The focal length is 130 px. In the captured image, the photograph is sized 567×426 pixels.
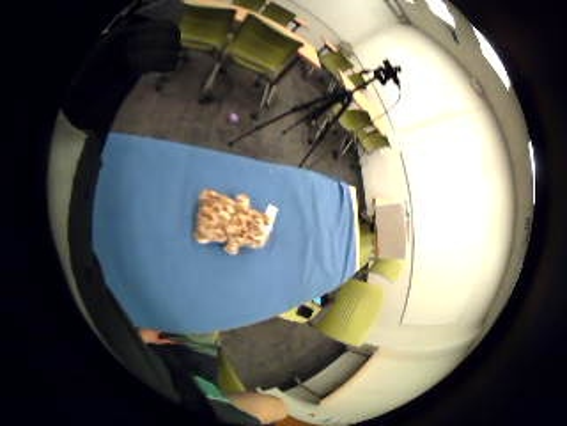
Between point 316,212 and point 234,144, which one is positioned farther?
point 234,144

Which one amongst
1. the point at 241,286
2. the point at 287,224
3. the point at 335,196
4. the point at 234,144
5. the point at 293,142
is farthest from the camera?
the point at 293,142

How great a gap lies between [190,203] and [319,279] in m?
0.470

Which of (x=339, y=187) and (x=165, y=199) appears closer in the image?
(x=165, y=199)

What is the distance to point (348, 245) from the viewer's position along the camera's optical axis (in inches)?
22.89

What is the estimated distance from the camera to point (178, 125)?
0.772 meters

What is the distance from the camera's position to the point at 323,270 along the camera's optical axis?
46.0 cm

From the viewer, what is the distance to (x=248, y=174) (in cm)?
32.3

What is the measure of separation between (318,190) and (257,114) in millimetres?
1252

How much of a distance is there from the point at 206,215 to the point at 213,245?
7.7cm

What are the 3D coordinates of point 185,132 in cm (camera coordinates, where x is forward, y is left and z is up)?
(81.3, 82.4, 58.6)

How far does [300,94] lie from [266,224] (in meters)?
2.332

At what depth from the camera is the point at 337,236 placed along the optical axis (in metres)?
0.538

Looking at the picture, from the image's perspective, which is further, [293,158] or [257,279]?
[293,158]

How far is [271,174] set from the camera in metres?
0.369

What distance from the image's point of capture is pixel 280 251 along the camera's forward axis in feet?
1.183

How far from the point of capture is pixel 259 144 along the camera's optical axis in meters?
1.214

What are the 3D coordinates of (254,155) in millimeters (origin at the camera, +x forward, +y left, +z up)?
(1169, 308, 459)

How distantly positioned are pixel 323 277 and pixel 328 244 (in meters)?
0.132

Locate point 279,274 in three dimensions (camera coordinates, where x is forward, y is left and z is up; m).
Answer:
(0.345, 0.024, -0.192)

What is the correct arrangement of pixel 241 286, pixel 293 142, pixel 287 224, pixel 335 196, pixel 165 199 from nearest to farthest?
pixel 165 199
pixel 241 286
pixel 287 224
pixel 335 196
pixel 293 142

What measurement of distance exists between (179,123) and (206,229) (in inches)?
46.43

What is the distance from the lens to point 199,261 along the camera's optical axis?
0.727 feet
